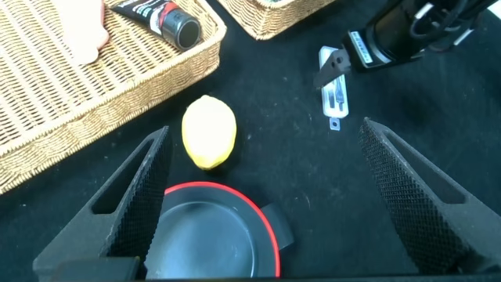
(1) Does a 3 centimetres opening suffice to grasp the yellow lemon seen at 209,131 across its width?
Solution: nope
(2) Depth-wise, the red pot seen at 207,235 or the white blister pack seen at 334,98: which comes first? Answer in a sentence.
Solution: The red pot is closer.
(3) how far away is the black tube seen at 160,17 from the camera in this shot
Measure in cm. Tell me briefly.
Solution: About 33.1 centimetres from the camera.
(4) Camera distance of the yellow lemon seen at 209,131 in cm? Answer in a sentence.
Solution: Its depth is about 28.1 centimetres.
